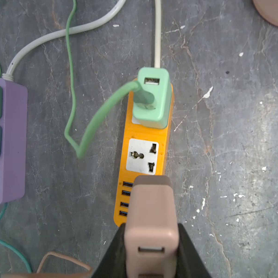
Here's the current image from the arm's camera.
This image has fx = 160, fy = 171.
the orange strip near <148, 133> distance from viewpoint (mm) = 171
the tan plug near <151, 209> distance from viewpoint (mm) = 80
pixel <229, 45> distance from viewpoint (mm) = 177
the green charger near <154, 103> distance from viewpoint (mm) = 118
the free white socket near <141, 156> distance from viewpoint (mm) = 173
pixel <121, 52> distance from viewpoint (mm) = 213
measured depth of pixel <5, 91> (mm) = 223
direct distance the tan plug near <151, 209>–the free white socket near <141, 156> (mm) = 94
